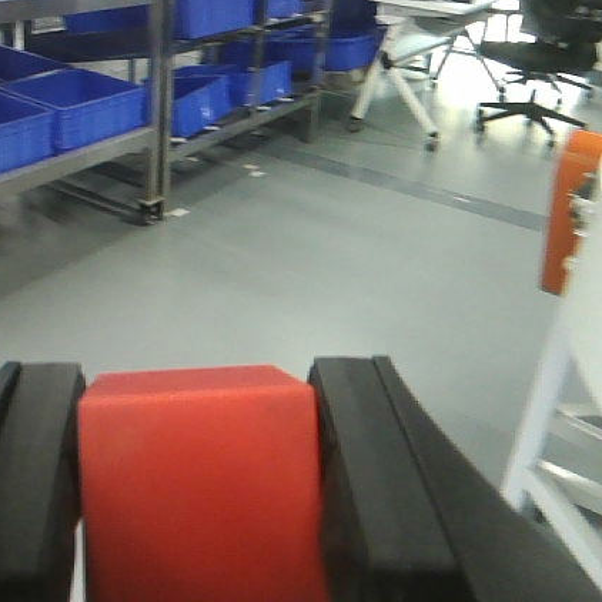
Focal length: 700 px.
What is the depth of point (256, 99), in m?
3.120
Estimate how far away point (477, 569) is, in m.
0.068
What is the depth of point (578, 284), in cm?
105.8
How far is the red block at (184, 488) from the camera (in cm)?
9.5
